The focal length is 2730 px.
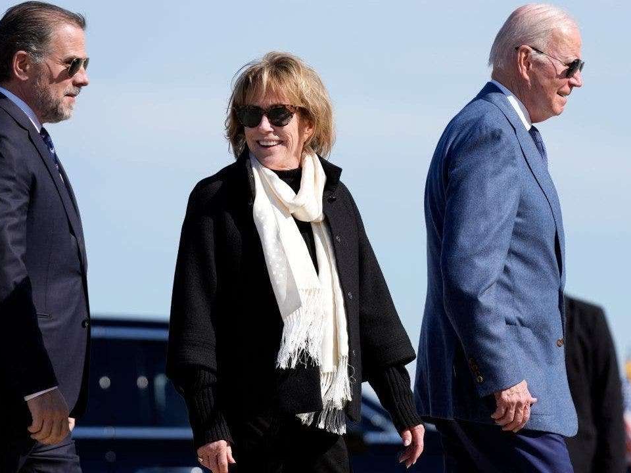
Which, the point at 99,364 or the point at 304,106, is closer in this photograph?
the point at 304,106

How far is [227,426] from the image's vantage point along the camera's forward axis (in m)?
8.65

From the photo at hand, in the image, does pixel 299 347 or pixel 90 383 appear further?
pixel 90 383

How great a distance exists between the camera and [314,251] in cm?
908

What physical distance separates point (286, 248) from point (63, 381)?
84 centimetres

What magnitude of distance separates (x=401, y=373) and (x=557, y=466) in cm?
75

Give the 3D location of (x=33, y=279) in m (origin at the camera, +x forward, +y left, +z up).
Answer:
(8.62, 0.89, -0.14)

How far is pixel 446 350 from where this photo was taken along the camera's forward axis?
9003mm

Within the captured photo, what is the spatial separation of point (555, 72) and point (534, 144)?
1.07 feet

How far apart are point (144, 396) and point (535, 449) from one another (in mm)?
5996

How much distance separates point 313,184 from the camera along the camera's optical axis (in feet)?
29.9

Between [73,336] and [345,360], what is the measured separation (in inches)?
35.0

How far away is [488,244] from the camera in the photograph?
28.3 ft

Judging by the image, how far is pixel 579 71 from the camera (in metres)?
9.72

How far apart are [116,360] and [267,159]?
18.6ft

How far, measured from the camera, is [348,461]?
8.98 metres

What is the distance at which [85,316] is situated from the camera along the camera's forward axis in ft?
29.6

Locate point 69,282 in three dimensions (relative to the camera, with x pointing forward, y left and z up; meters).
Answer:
(8.84, 0.80, -0.15)

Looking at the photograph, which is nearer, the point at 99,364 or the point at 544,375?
the point at 544,375

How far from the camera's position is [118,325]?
14924mm

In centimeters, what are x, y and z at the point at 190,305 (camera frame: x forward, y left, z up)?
(865, 40, -22)
